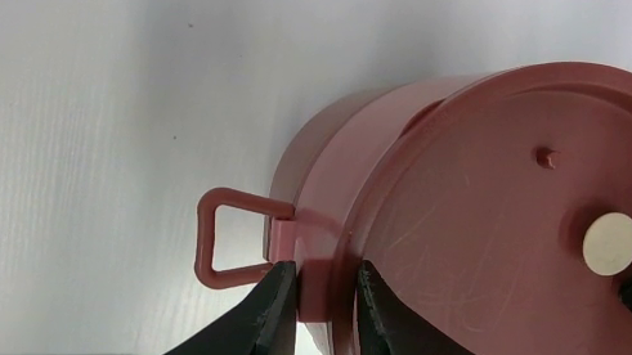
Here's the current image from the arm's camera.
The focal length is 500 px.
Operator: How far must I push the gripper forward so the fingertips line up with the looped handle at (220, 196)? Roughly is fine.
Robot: 4 cm
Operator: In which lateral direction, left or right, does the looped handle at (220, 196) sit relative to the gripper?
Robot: Left
